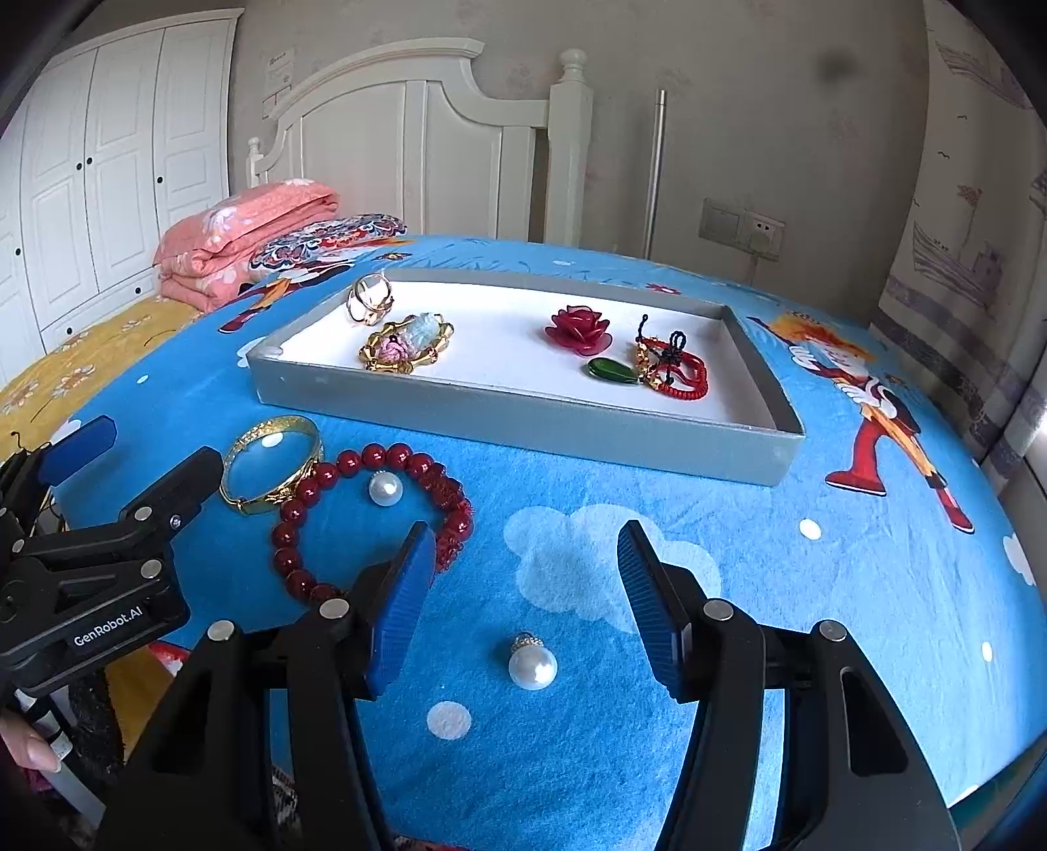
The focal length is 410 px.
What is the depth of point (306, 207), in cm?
98.3
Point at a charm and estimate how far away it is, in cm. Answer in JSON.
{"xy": [409, 344], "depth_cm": 23.5}
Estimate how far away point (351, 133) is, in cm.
91.3
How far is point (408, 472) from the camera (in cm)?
16.4
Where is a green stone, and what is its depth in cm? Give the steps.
Location: (601, 367)
Edges: (587, 364), (637, 377)
Apparent size = √((637 - 587)² + (377 - 364)²) = 52 px
True size ≈ 3.1 cm
Depth = focal length × true size / apparent size = 410 × 3.1 / 52 = 24.4 cm
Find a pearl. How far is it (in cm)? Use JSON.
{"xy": [532, 666], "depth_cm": 9.8}
